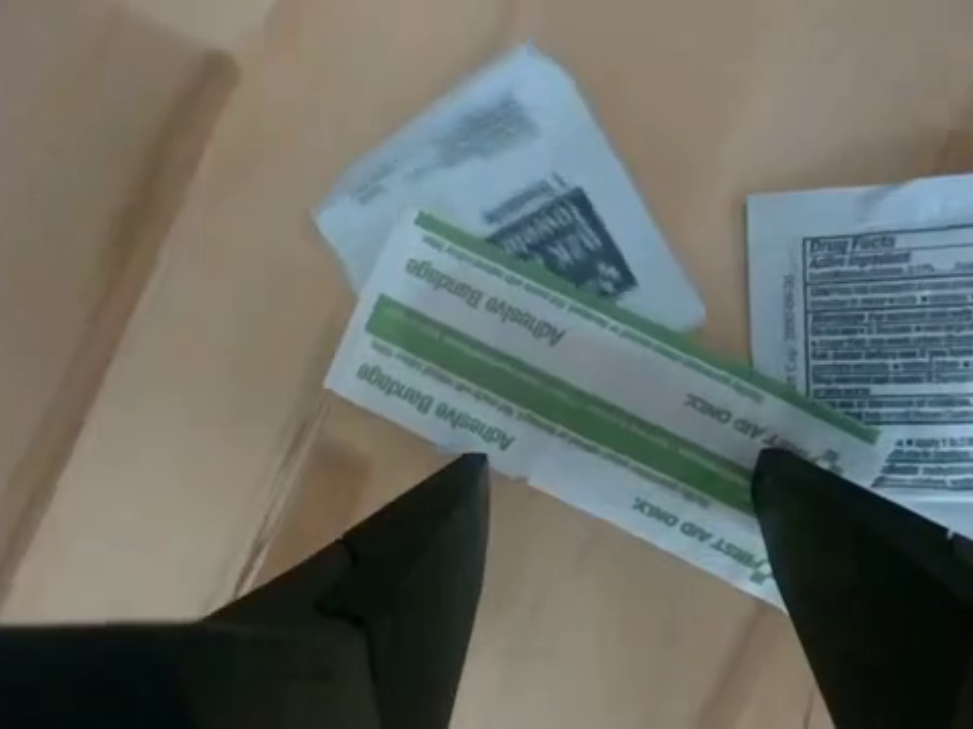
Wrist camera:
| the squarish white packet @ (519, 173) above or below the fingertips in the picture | above |
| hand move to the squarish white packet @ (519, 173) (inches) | left by 0.8, up by 1.8 and forward by 0.8 |
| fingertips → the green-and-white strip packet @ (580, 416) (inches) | 0.5 |
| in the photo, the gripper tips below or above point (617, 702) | above |
